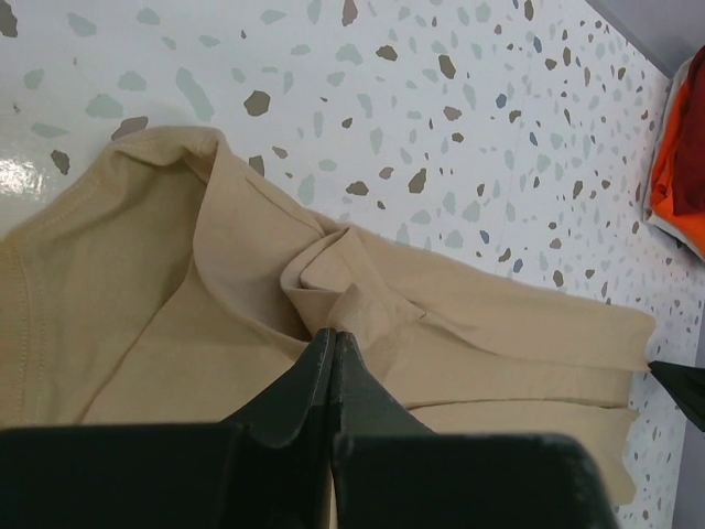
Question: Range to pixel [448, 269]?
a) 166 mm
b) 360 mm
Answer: b

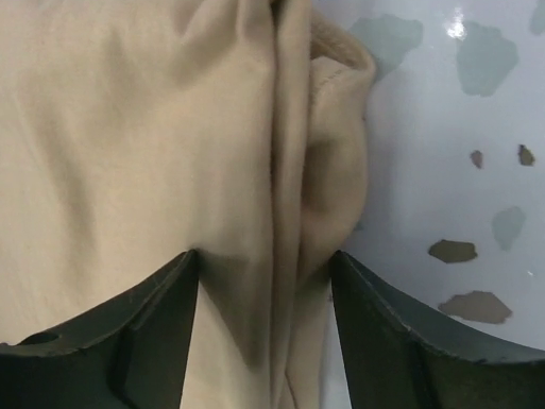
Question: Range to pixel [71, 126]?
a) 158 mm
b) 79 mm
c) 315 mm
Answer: a

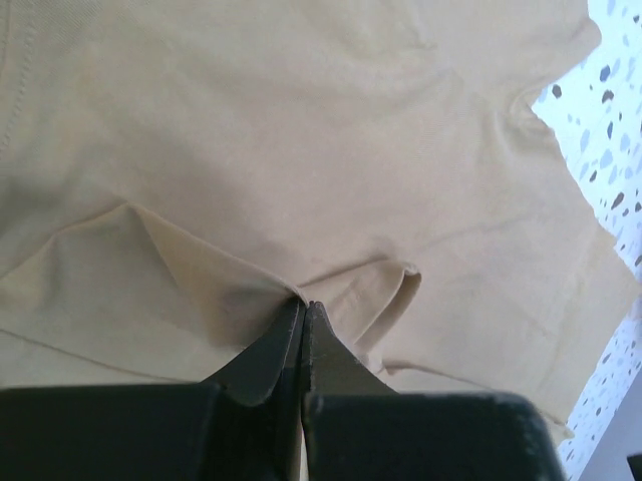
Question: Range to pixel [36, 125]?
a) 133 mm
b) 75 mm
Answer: a

